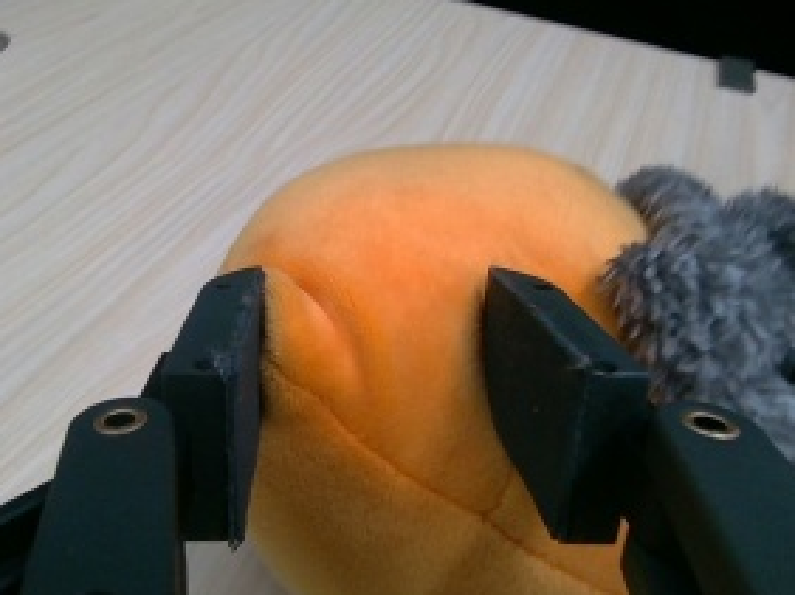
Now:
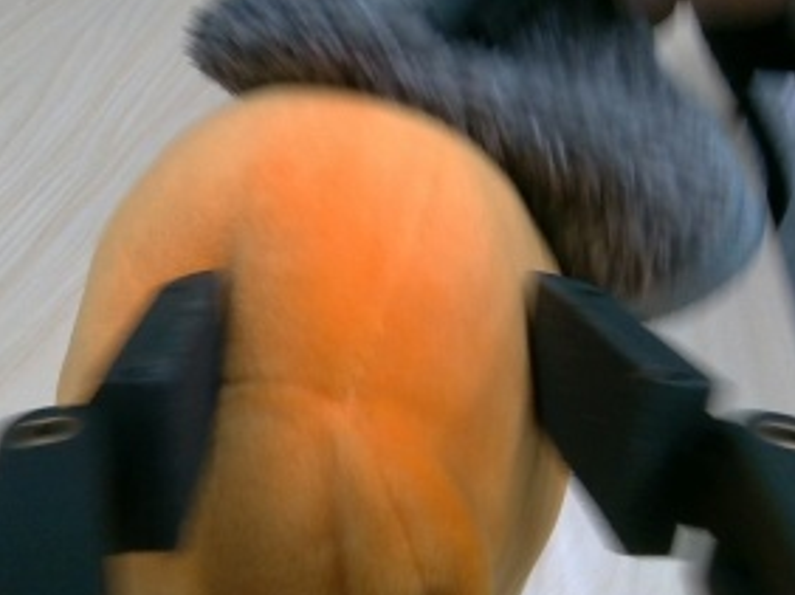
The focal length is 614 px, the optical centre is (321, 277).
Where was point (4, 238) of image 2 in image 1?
[157, 228]
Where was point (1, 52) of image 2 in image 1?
[169, 53]
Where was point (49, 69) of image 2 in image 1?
[212, 75]
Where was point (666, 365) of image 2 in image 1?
on the gripper
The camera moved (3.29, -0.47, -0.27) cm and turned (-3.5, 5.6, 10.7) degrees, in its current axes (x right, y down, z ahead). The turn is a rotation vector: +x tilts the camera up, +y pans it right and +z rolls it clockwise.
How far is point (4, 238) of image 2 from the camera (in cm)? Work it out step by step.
Same point in image 1: (157, 228)
Lens distortion: small
Corrected for the turn = (157, 228) rotated by (3.5, -5.6, -10.7) degrees = (80, 226)
Shift in x = 80 - 4 = 76 px
Pixels from centre = 80 - 321 = -241 px
Depth = (focal length × move right - pixels from centre × move ahead) / shift = (614 × 3.29 - (-241) × (-0.27)) / 76 = (2020.06 - 65.07) / 76 = 1954.99 / 76 = 25.7 cm
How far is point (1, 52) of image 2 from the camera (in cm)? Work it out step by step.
Same point in image 1: (169, 53)
Lens distortion: small
Corrected for the turn = (169, 53) rotated by (3.5, -5.6, -10.7) degrees = (54, 41)
Shift in x = 54 - 1 = 53 px
Pixels from centre = 54 - 321 = -267 px
Depth = (focal length × move right - pixels from centre × move ahead) / shift = (614 × 3.29 - (-267) × (-0.27)) / 53 = (2020.06 - 72.09) / 53 = 1947.97 / 53 = 36.8 cm
